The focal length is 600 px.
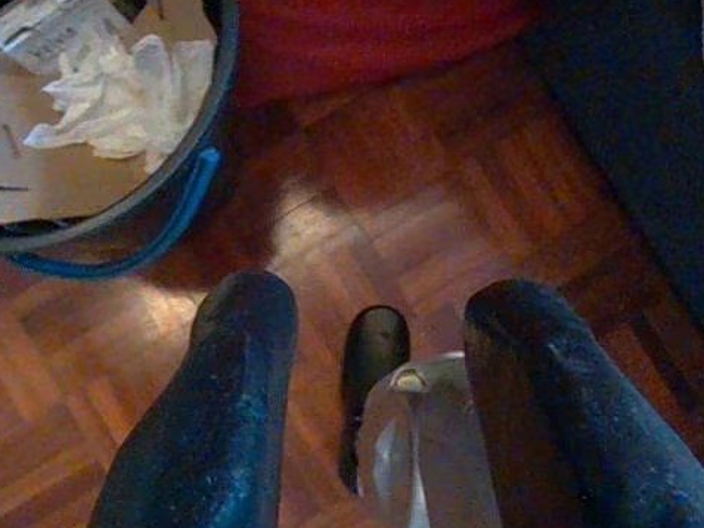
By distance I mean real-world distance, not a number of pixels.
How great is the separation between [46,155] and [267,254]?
0.24 meters

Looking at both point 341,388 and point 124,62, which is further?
point 341,388

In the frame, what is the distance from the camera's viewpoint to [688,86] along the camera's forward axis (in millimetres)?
469

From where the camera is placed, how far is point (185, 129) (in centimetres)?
45.6

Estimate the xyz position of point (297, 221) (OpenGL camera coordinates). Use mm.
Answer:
(-60, 45, -651)

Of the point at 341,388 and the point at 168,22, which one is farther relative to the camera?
the point at 341,388

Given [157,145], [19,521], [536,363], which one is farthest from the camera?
[19,521]

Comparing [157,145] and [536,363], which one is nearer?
[536,363]

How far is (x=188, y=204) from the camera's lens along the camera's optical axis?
404 mm

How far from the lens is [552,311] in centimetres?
8.5

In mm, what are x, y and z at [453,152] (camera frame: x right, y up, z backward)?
(110, 121, -660)

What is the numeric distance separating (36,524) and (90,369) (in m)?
0.17

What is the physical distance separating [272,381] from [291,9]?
1.574 ft

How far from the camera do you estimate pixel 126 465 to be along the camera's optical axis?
0.06m

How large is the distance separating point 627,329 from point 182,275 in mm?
483

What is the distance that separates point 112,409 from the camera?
63.5 centimetres

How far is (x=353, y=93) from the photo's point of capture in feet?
2.16

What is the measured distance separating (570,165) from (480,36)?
0.558 feet

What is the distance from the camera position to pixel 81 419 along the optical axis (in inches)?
24.96

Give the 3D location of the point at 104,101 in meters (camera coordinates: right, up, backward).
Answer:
(-0.211, 0.139, -0.507)

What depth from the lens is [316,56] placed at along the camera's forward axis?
1.849 ft

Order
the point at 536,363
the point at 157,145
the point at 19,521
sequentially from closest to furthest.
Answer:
1. the point at 536,363
2. the point at 157,145
3. the point at 19,521

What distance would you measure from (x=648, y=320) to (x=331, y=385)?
1.143ft
